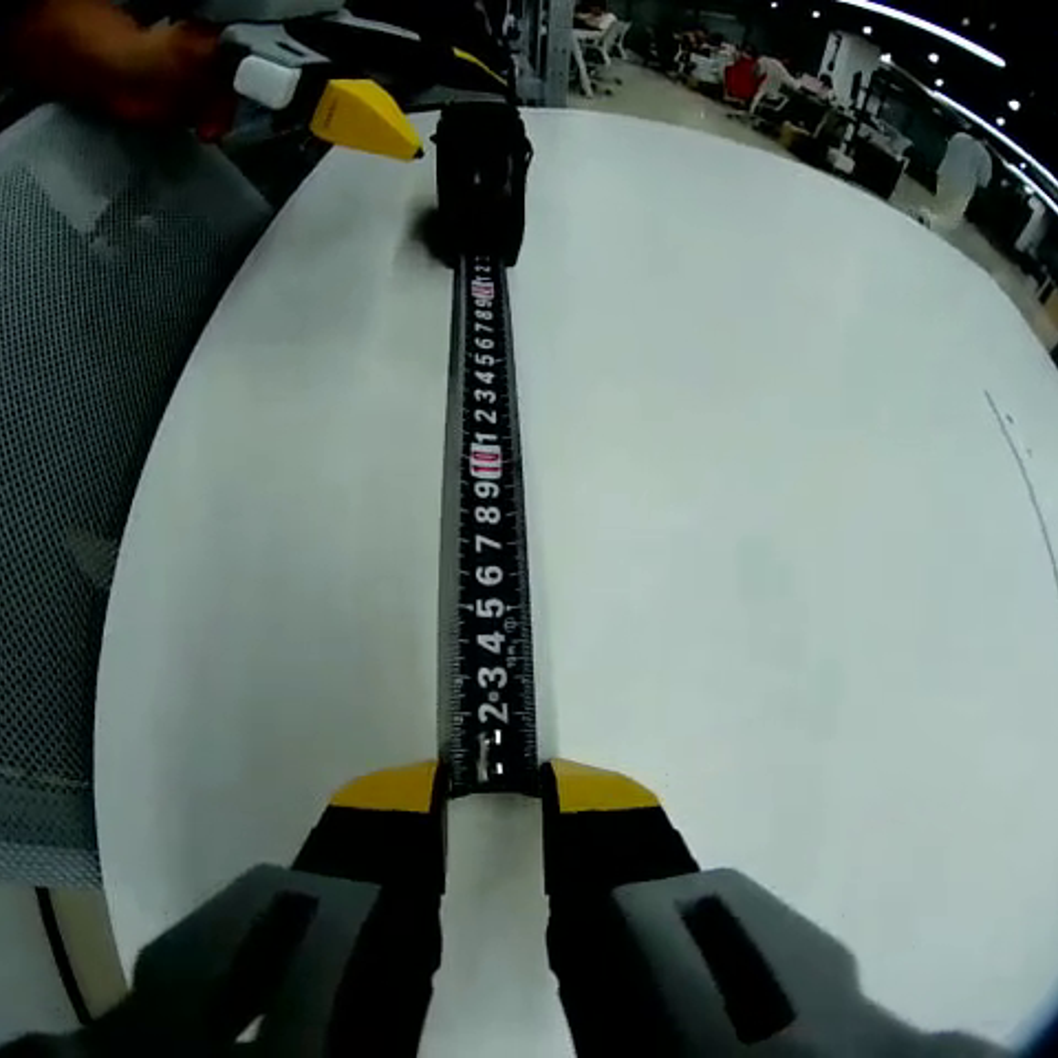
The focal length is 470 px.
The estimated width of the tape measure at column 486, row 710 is 0.024 metres.
